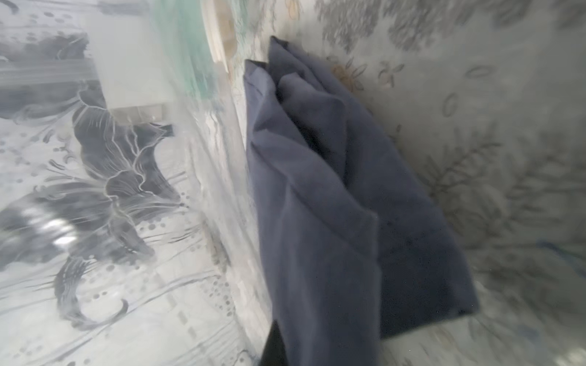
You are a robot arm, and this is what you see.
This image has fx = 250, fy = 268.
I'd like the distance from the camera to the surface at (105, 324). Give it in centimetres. 65.1 centimetres
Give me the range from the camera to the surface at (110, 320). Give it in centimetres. 65.6 centimetres
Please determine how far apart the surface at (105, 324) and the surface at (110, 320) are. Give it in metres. 0.012 metres
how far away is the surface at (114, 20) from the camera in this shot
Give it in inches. 18.6 inches
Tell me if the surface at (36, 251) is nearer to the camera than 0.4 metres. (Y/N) N
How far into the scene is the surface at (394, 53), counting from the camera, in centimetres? 9.5 centimetres
